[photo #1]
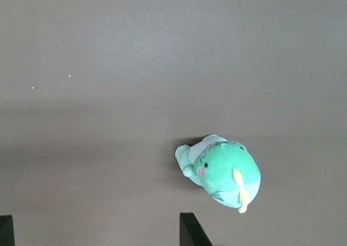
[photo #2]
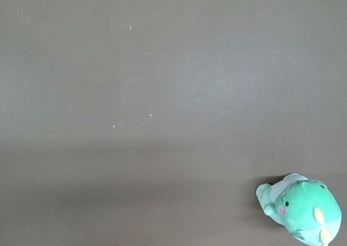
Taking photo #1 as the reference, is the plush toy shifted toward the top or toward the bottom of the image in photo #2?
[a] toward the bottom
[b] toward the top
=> [a]
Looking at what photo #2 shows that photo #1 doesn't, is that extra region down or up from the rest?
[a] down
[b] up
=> [b]
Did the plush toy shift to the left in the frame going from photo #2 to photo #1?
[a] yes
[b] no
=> [a]
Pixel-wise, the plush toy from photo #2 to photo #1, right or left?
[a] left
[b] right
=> [a]
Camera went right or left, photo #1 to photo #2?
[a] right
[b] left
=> [b]
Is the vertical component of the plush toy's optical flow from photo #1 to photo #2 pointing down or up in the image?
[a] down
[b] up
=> [a]
